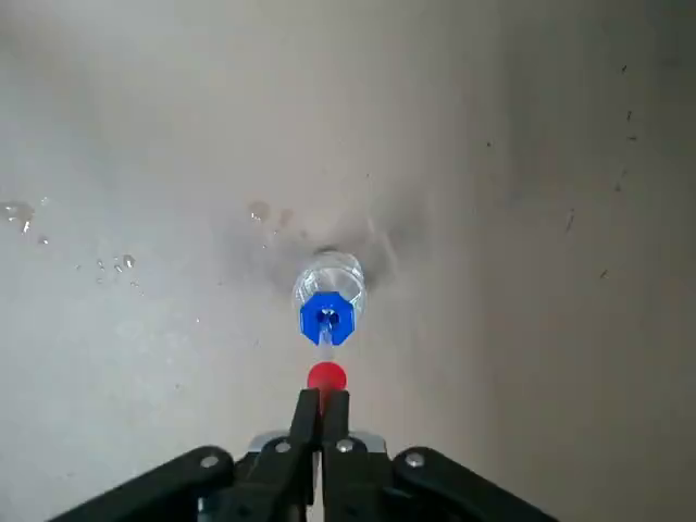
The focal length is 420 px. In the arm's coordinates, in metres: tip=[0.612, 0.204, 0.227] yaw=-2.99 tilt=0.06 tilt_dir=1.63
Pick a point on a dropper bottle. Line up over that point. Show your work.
Dropper bottle: pixel (325, 300)
Going straight down, the gripper lands at: (337, 316)
Gap right in the picture ≈ -0.008 m
Gap up in the picture ≈ 0.010 m
Picture right, in the arm's axes = (cos(yaw), sin(yaw)) = (cos(-2.99), sin(-2.99)) = (-0.989, -0.151)
Picture up, in the arm's axes = (-sin(yaw), cos(yaw)) = (0.151, -0.989)
Move = gap right × picture right + gap up × picture up = -0.008 × (-0.989, -0.151) + 0.010 × (0.151, -0.989) = (0.009, -0.009) m
Goal = tip + move = (0.612, 0.204) + (0.009, -0.009) = (0.621, 0.195) m
Distance to move = √(0.009² + (-0.009)²) = 0.013 m
Lined up before moving (within 0.02 m)? 0.013 < 0.02, so yes
